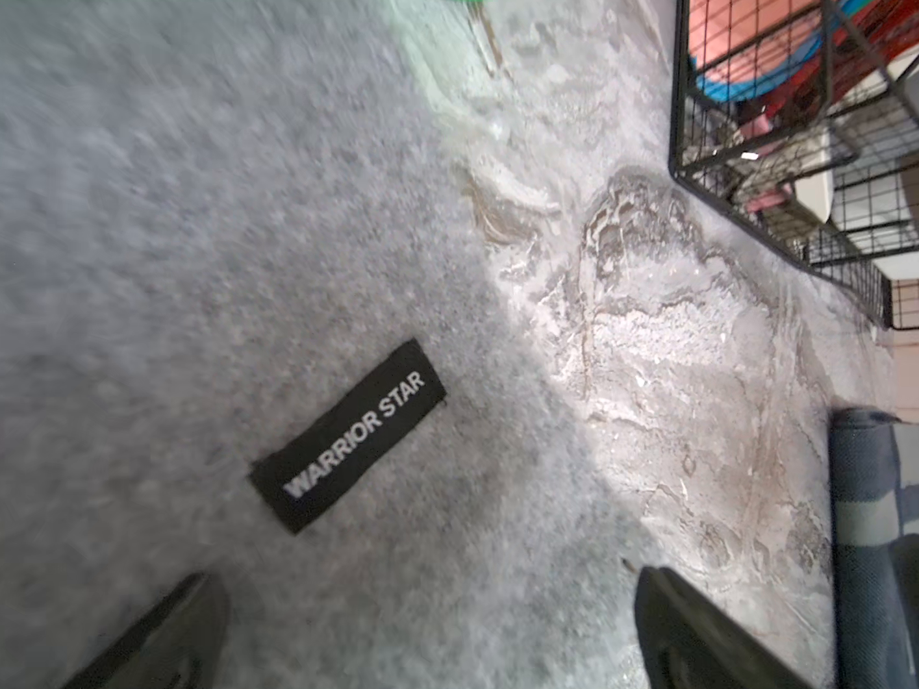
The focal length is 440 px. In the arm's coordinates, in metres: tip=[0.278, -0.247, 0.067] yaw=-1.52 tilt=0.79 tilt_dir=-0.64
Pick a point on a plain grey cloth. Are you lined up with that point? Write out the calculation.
Plain grey cloth: at (144, 219)
Going straight down, the gripper lands at: (341, 522)
Gap right in the image ~ -0.057 m
Gap up in the image ~ 0.082 m
Image right, in the arm's axes = (cos(yaw), sin(yaw)) = (cos(-1.52), sin(-1.52)) = (0.051, -0.999)
Image up, in the arm's axes = (-sin(yaw), cos(yaw)) = (0.999, 0.051)
Move = gap right * image right + gap up * image up = -0.057 * (0.051, -0.999) + 0.082 * (0.999, 0.051) = (0.079, 0.061) m
Goal = tip + move = (0.278, -0.247) + (0.079, 0.061) = (0.357, -0.186) m
Distance to move = sqrt(0.079**2 + 0.061**2) = 0.100 m
Lined up (within 0.02 m)? 0.100 >= 0.02, so no
